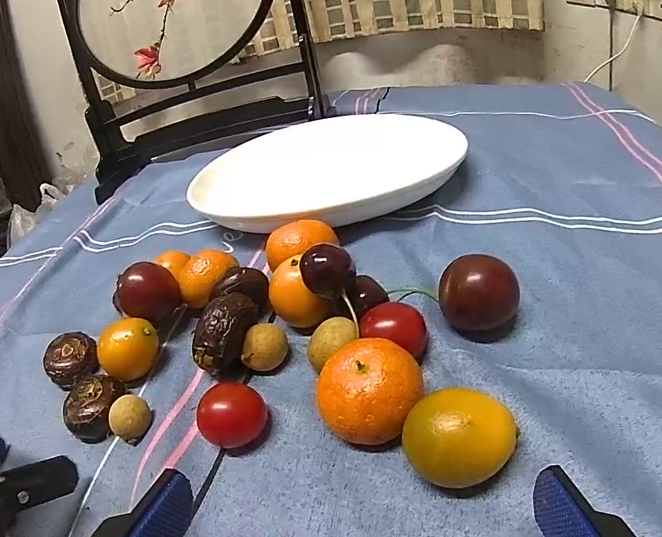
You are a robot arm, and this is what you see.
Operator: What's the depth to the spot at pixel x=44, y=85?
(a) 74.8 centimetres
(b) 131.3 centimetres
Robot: b
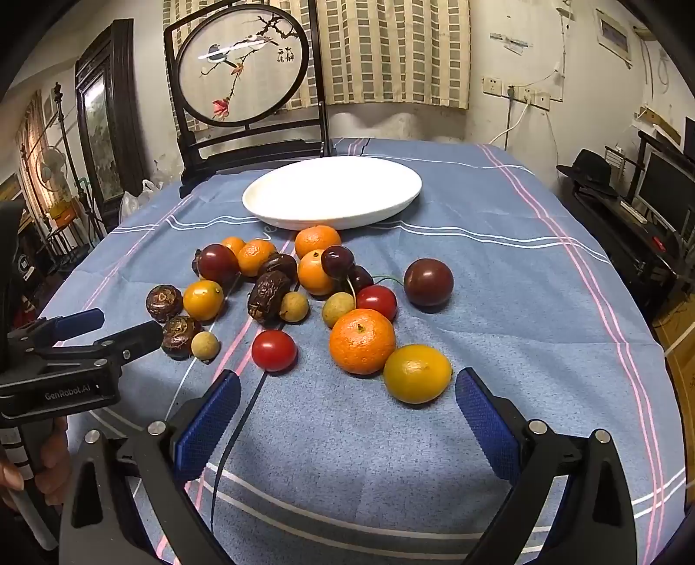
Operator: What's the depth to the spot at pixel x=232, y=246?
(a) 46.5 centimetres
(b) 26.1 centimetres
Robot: b
